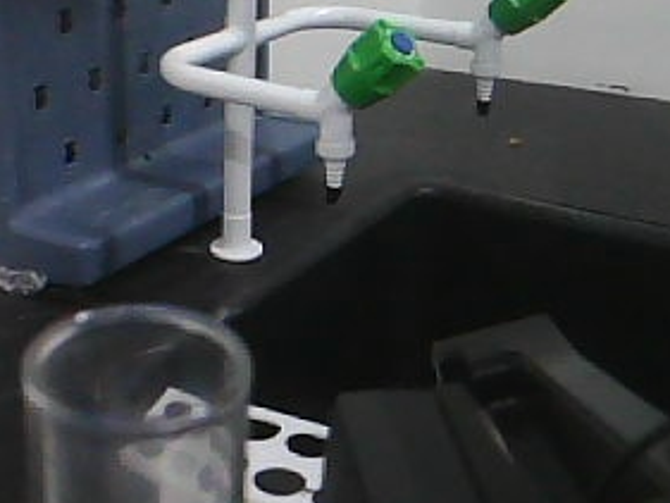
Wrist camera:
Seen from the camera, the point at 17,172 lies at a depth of 91.4 centimetres.
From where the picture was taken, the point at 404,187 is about 117.1 centimetres away.
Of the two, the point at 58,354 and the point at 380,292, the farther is the point at 380,292.
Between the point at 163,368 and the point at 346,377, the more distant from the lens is the point at 346,377.
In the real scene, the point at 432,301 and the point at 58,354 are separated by 111.2 centimetres, point to point.
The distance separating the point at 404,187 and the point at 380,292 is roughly 11.3 centimetres.
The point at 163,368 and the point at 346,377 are 99.8 centimetres apart.
